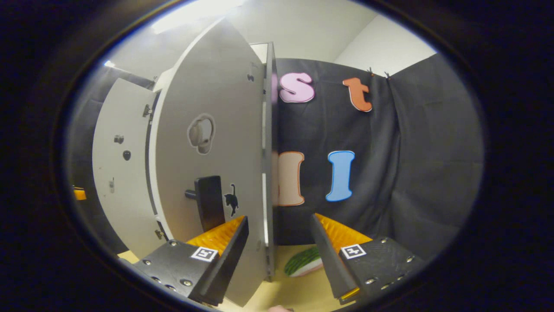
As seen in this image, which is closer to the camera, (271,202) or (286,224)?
(271,202)

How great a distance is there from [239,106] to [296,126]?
467 mm

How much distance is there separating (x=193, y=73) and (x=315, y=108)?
2.134ft

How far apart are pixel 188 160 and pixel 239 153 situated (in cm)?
11.3

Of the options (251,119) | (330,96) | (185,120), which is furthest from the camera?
(330,96)

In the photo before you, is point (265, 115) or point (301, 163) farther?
point (301, 163)

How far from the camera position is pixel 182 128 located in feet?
0.402

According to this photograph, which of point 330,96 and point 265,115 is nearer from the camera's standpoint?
point 265,115

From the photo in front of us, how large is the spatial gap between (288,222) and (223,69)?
2.577 ft

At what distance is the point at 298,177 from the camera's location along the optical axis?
0.683 m

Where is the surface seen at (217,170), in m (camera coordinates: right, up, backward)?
(-0.085, -0.017, -0.183)

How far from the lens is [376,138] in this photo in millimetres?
663

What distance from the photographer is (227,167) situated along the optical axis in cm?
20.5

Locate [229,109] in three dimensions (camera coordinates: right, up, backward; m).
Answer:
(-0.079, 0.093, -0.206)

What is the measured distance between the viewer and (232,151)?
220mm

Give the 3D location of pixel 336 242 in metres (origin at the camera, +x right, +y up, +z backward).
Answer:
(0.045, -0.071, -0.080)

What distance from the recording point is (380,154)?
0.658 m

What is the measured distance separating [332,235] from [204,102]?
0.717 ft

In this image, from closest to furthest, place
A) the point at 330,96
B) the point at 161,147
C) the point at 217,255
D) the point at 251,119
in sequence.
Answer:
the point at 217,255 < the point at 161,147 < the point at 251,119 < the point at 330,96

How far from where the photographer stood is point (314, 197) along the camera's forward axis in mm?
689

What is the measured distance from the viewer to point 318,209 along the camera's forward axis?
27.21 inches

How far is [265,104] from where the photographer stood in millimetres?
315

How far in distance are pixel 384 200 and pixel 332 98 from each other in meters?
0.802
